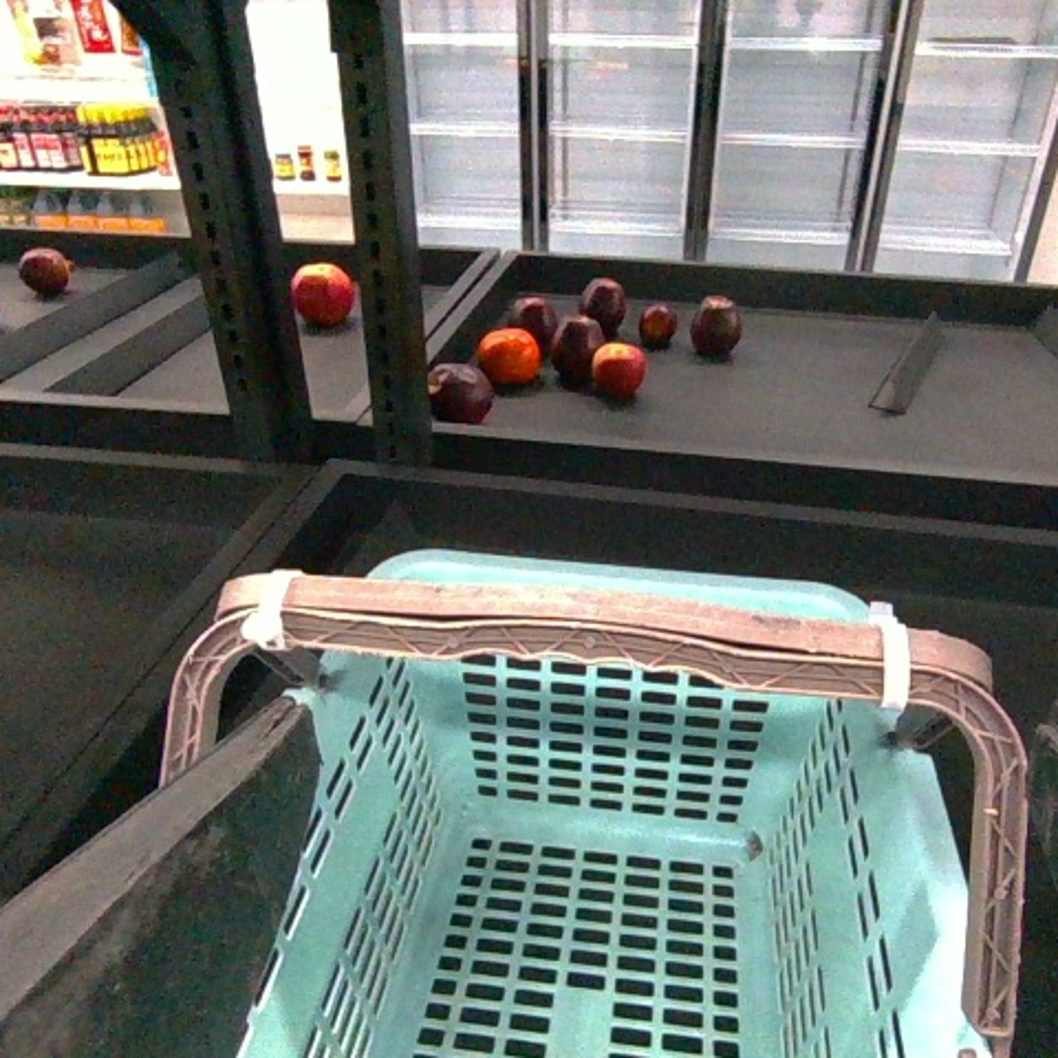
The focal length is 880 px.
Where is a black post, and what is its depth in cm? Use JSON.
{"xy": [380, 270], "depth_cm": 78.7}
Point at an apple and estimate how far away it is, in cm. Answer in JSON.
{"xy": [620, 364], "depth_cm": 120.3}
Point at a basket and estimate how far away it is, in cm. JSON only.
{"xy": [620, 825], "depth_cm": 58.0}
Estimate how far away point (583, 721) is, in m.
0.55
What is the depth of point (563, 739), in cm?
55.6
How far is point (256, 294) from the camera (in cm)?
83.6
